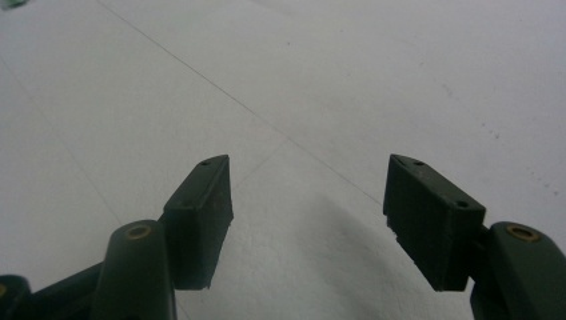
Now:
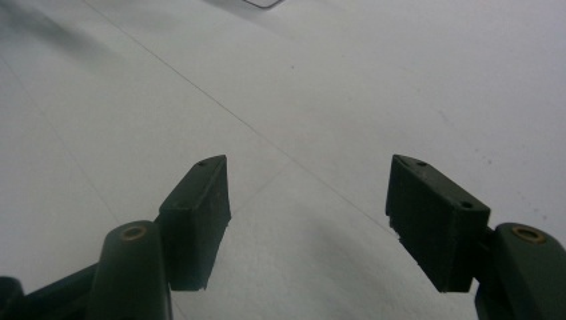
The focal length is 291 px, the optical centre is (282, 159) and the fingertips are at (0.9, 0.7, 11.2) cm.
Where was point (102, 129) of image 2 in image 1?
[92, 111]
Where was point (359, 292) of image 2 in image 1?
[358, 273]
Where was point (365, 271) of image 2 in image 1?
[364, 251]
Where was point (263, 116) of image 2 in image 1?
[257, 94]
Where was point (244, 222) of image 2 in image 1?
[238, 203]
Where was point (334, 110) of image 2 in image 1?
[332, 86]
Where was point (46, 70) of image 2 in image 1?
[33, 52]
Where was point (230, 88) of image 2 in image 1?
[223, 67]
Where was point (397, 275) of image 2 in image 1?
[397, 255]
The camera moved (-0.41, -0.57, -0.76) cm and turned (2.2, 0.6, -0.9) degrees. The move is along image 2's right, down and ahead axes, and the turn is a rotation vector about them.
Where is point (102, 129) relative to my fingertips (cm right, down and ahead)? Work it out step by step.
Same point in image 1: (92, 111)
Lens distortion: small
Corrected for the turn = (92, 111) rotated by (-2.2, -0.6, 0.9) degrees = (89, 119)
Disparity in x = 89 - 102 = -13 px
Pixels from centre = 89 - 282 = -193 px
Depth = (focal length * move right - pixels from centre * move ahead) / disparity = (291 * (-0.41) - (-193) * (-0.76)) / (-13) = (-119.31 - 146.68) / (-13) = -265.99 / (-13) = 20.5 cm
Right of the camera = (x - centre x) * depth / focal length = (102 - 282) * 20.5 / 291 = -12.7 cm
Down from the camera = (y - centre y) * depth / focal length = (129 - 159) * 20.5 / 291 = -2.1 cm
From the fingertips = (right, down, depth) - fingertips = (-12.7, -2.1, 20.5) - (0.9, 0.7, 11.2) = (-13.6, -2.8, 9.3) cm
Would closing now pinch that exact spot? no
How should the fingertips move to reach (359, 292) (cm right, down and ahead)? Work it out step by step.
Same point in image 1: (358, 273)
Lens distortion: small
Corrected for the turn = (358, 273) rotated by (-2.2, -0.6, 0.9) degrees = (354, 287)
Disparity in x = 354 - 359 = -5 px, too small to triangulate
Depth by eye ~ 12.8 cm
Right of the camera = (x - centre x) * depth / focal length = (359 - 282) * 12.8 / 291 = 3.4 cm
Down from the camera = (y - centre y) * depth / focal length = (292 - 159) * 12.8 / 291 = 5.9 cm
From the fingertips = (right, down, depth) - fingertips = (3.4, 5.9, 12.8) - (0.9, 0.7, 11.2) = (2.5, 5.2, 1.6) cm
Would closing now pinch that exact spot? no
